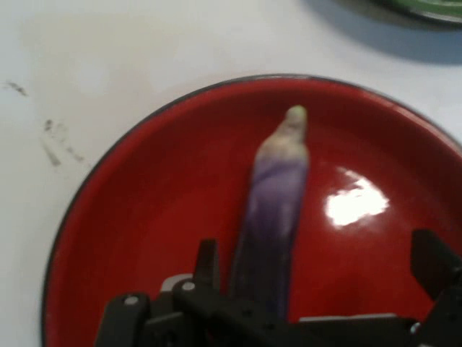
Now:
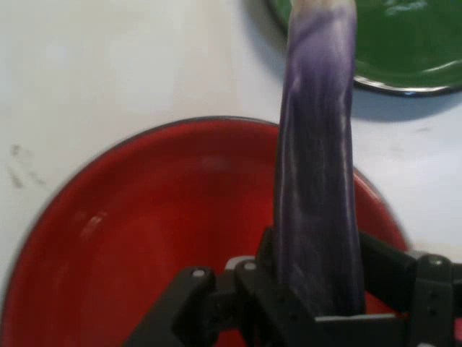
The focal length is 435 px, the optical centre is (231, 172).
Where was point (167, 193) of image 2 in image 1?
[218, 162]
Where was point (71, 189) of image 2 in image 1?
[113, 159]
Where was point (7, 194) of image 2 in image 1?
[43, 173]
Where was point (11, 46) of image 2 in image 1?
[38, 13]
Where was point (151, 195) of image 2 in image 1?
[201, 165]
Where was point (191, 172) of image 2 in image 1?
[244, 137]
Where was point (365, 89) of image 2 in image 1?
[445, 28]
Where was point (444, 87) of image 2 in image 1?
out of view
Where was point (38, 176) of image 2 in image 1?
[75, 151]
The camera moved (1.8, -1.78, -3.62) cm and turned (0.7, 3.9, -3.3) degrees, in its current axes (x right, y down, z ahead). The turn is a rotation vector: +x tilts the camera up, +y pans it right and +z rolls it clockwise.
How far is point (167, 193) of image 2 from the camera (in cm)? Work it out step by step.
In image 1: (218, 162)
Lens distortion: small
Without the rotation = (218, 162) rotated by (-0.7, -3.9, 3.3) degrees = (189, 166)
Disparity in y = 166 − 193 = -27 px
Pixels from centre = 166 − 172 = -6 px
Depth = (focal length × move down − pixels from centre × move ahead) ÷ disparity = (435 × (-1.78) − (-6) × (-3.62)) ÷ (-27) = (-774.3 − 21.72) ÷ (-27) = -796.02 ÷ (-27) = 29.5 cm
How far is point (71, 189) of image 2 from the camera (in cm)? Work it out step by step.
In image 1: (113, 159)
Lens distortion: small
Without the rotation = (113, 159) rotated by (-0.7, -3.9, 3.3) degrees = (81, 156)
Disparity in y = 156 − 189 = -33 px
Pixels from centre = 156 − 172 = -16 px
Depth = (focal length × move down − pixels from centre × move ahead) ÷ disparity = (435 × (-1.78) − (-16) × (-3.62)) ÷ (-33) = (-774.3 − 57.92) ÷ (-33) = -832.22 ÷ (-33) = 25.2 cm
